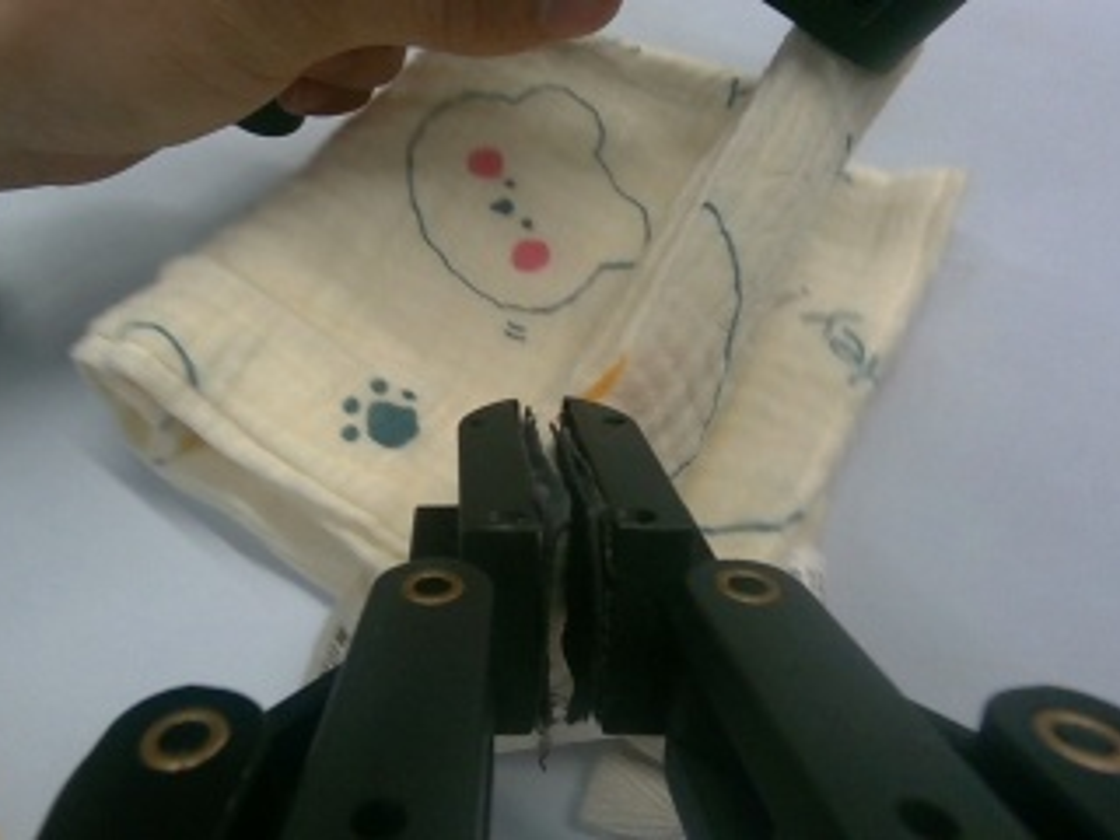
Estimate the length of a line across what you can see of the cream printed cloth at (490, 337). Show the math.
Real size ≈ 16.7 cm
Endpoints: (99, 386), (922, 284)
Size in pixels = sqrt((922 - 99)^2 + (386 - 284)^2) = 829 px
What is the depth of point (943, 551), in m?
0.132
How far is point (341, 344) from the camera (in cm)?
14.4
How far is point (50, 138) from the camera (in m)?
0.151
